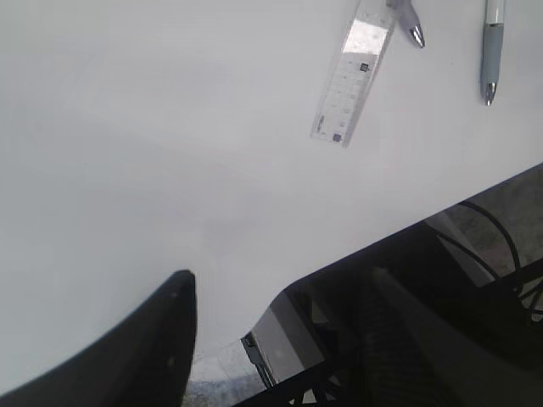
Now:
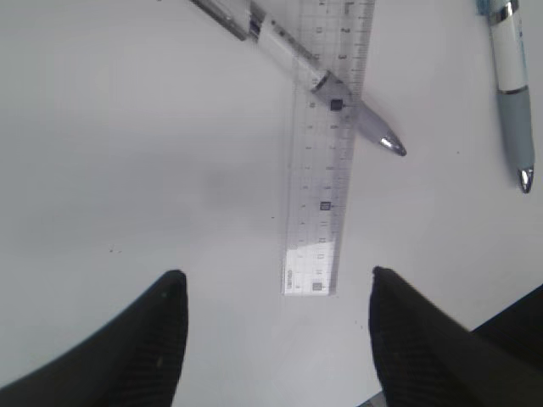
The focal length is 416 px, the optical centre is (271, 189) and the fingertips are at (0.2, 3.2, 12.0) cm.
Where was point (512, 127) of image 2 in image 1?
[489, 50]
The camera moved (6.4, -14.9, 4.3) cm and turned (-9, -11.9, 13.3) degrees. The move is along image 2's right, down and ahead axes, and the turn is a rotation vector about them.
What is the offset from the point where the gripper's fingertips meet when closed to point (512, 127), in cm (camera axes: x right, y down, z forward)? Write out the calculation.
In image 1: (489, 50)
Lens distortion: small
Without the rotation = (489, 50) rotated by (9, 11.9, -13.3) degrees = (582, -125)
Shift in y = -125 - 127 = -252 px
Pixels from centre = -125 - 189 = -314 px
Depth = (focal length * move down - pixels from centre * move ahead) / shift = (416 * (-14.9) - (-314) * 4.3) / (-252) = (-6198.4 - (-1350.2)) / (-252) = -4848.2 / (-252) = 19.2 cm
Right of the camera = (x - centre x) * depth / focal length = (512 - 271) * 19.2 / 416 = 11.1 cm
Down from the camera = (y - centre y) * depth / focal length = (127 - 189) * 19.2 / 416 = -2.9 cm
Offset = (right, down, depth) - fingertips = (11.1, -2.9, 19.2) - (0.2, 3.2, 12.0) = (10.9, -6.1, 7.2) cm
Is that point where the fingertips would close? no
